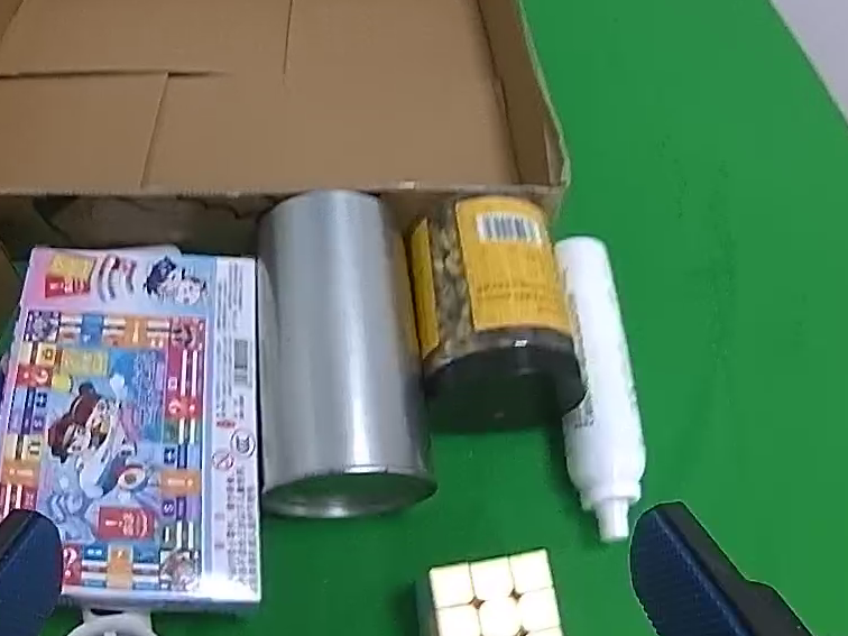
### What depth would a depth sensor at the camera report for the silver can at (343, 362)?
about 11.8 inches

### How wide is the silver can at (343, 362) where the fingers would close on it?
about 2.7 inches

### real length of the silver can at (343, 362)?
about 6.2 inches

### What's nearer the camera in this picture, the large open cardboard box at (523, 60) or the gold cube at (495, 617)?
the gold cube

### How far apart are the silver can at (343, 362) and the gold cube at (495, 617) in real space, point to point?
about 5.1 inches

